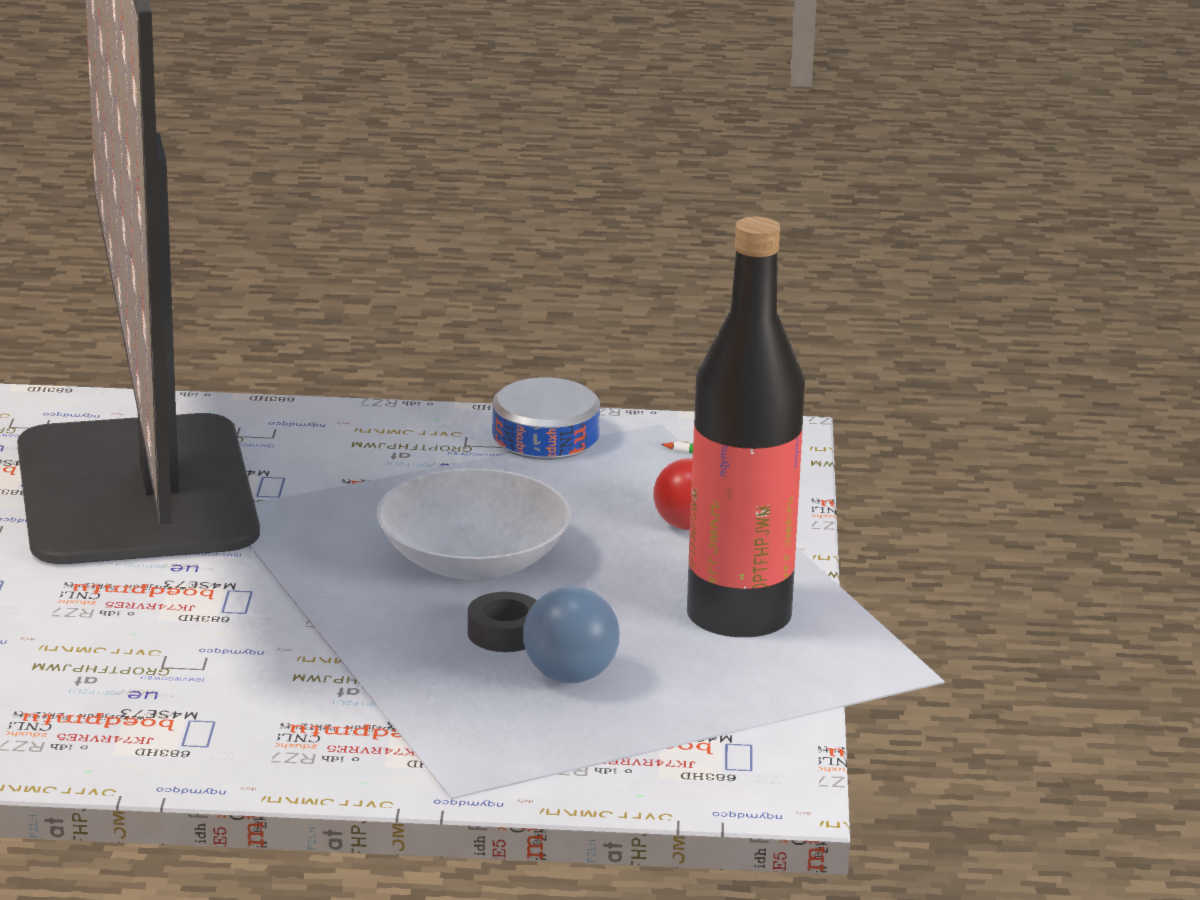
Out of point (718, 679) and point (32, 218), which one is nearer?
point (718, 679)

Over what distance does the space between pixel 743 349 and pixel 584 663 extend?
24.1cm

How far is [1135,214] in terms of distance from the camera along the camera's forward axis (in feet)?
17.408

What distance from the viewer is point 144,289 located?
85.98 inches

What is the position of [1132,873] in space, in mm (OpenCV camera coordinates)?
(582, 463, 3611)

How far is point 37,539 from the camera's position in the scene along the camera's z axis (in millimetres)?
2430

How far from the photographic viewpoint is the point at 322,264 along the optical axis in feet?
16.568

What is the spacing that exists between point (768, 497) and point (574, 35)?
3.798 metres

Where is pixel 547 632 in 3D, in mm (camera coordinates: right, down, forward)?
(-36, 124, 2247)

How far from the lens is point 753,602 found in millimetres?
2333

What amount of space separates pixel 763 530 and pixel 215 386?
96.16 inches

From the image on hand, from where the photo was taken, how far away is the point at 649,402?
4.642 metres

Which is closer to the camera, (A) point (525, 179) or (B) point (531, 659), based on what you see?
(B) point (531, 659)

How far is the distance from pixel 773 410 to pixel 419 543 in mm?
324

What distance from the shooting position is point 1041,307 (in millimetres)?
4968

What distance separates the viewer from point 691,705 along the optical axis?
7.413 feet

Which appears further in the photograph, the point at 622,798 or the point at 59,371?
the point at 59,371
